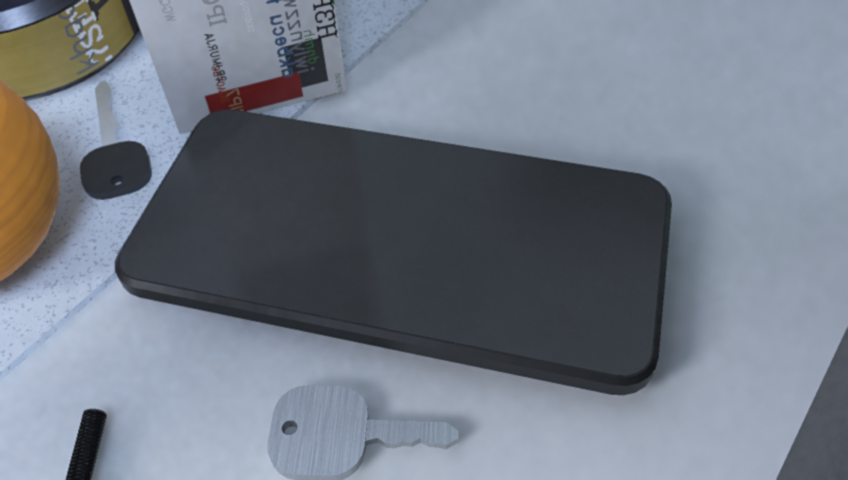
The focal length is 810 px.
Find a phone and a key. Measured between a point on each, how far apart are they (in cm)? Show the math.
Phone: at (412, 248), depth ≈ 22.4 cm
Key: at (338, 433), depth ≈ 19.9 cm
Offset across the image ≈ 4.9 cm
Depth offset = 22.4 - 19.9 = 2.5 cm
Straight-line distance = √(offset across the image² + depth offset²) = √(4.9² + 2.5²) = 5.5 cm
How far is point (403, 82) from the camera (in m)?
0.28
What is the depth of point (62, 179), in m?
0.26
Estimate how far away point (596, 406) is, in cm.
20.5
